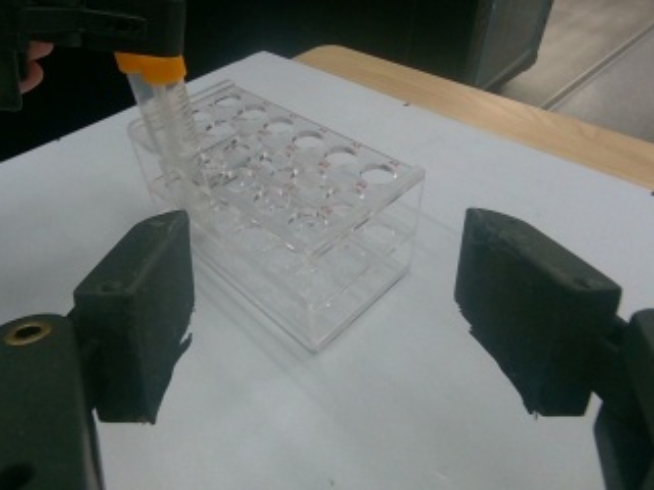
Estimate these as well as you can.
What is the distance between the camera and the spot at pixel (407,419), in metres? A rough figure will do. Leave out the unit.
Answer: 0.20
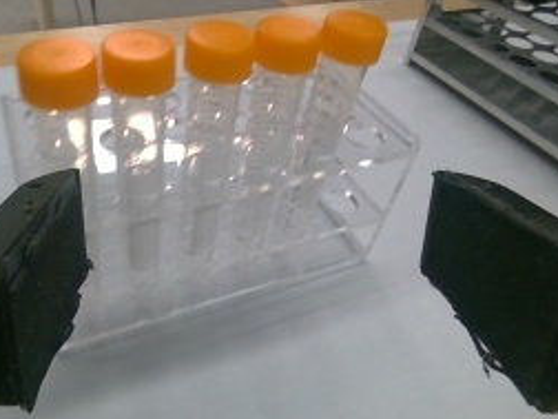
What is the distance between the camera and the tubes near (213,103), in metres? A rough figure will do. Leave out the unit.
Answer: 0.15
